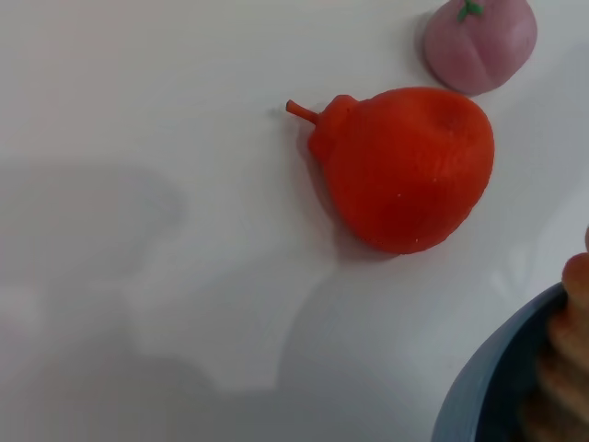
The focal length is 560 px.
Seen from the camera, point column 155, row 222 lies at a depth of 0.259m.
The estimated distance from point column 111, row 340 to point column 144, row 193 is 0.069m.
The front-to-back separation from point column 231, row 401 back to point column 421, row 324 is 0.045m.
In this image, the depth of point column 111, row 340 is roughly 0.234m.
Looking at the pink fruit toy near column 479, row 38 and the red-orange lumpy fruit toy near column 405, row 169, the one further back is the pink fruit toy.
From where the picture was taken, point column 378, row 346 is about 0.274m away.
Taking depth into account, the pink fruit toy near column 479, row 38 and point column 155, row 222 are 0.214m apart.
